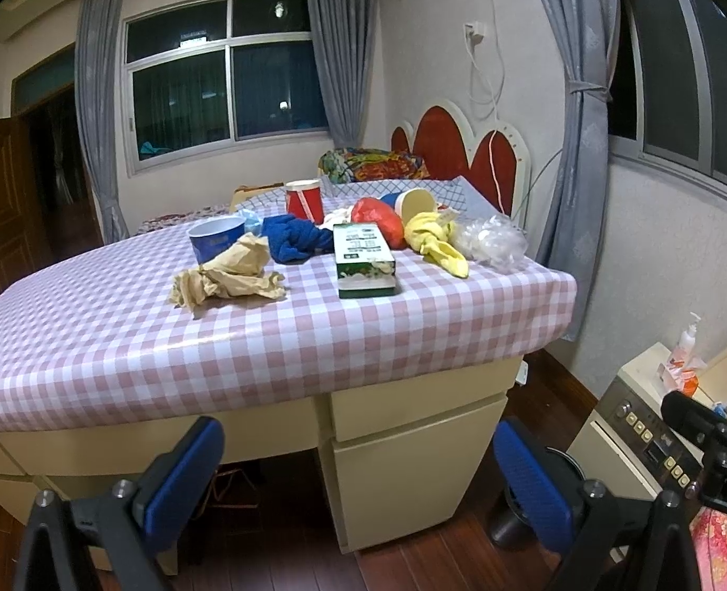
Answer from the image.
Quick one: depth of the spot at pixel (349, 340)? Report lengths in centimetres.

27.9 centimetres

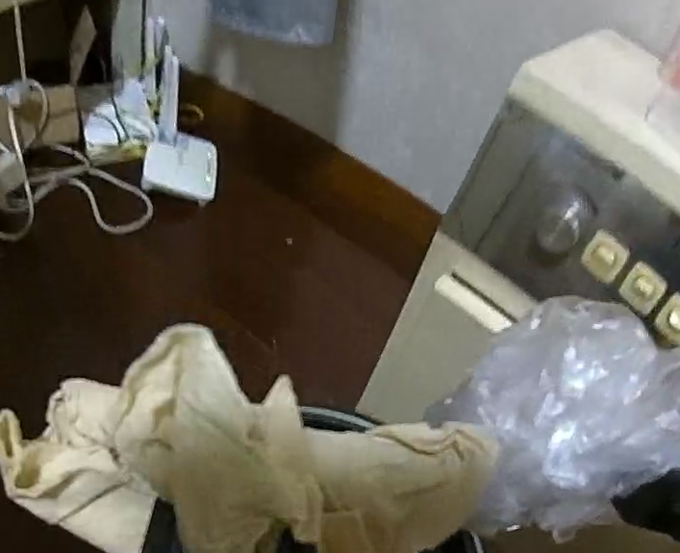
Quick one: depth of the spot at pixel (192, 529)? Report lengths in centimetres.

9.5 centimetres

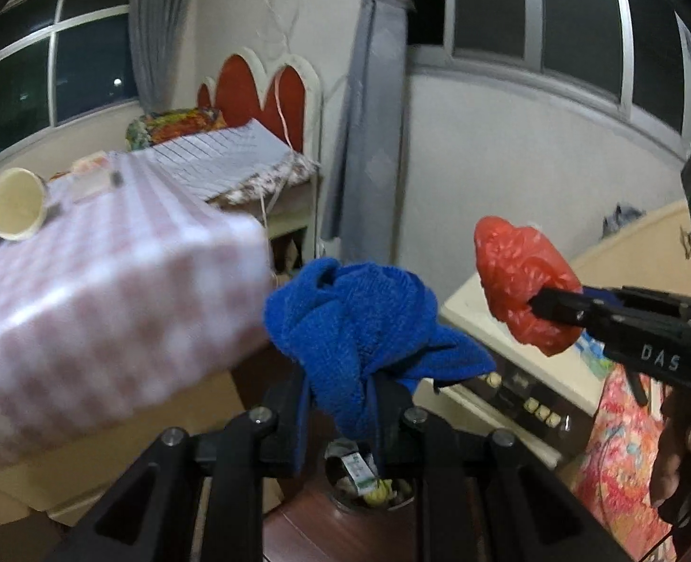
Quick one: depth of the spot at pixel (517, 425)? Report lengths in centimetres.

49.5 centimetres

